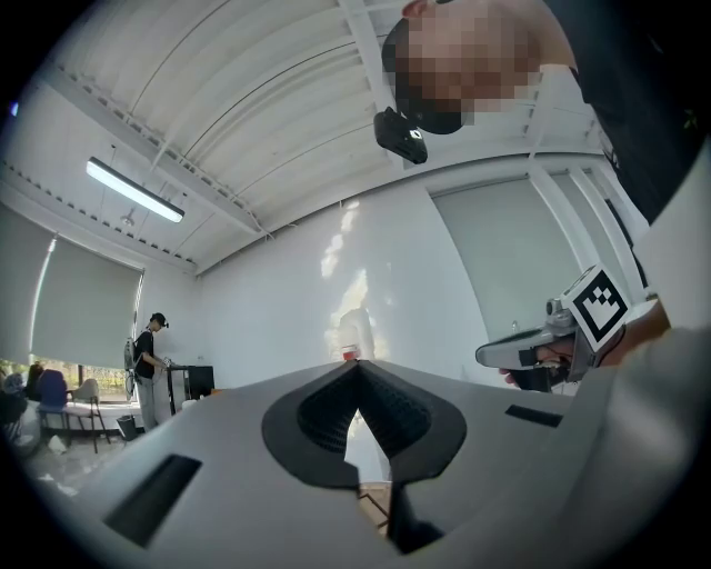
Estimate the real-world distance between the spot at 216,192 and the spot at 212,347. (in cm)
221.5 centimeters
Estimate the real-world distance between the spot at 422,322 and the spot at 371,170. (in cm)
168.9 centimeters
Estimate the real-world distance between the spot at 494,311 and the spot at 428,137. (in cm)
184.9 centimeters
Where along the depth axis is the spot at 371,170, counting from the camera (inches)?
67.0 inches
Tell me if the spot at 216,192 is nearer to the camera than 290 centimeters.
yes
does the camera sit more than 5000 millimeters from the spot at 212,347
no
